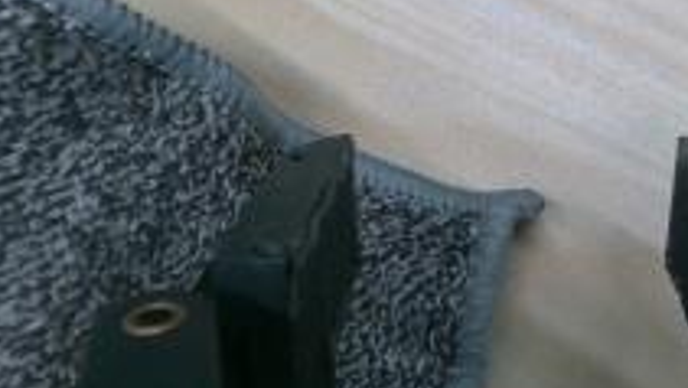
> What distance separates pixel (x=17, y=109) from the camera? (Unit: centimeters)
About 12.9 centimeters.
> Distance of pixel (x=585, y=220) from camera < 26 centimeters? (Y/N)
Y.
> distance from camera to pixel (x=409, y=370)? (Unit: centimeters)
About 11.9 centimeters.
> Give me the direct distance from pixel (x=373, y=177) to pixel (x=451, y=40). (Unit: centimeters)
About 3.1 centimeters.
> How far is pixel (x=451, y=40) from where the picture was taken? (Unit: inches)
About 5.3 inches.
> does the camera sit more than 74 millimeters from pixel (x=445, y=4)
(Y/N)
Y.
